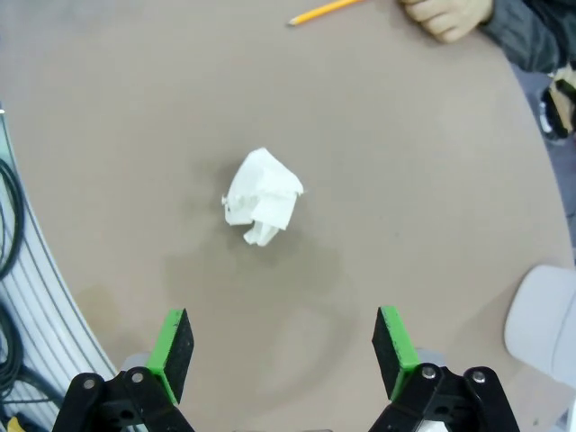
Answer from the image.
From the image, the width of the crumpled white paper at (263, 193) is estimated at 5.9 cm.
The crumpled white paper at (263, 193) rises 3.6 cm from the work surface.
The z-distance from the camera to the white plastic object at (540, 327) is 28.1 cm.
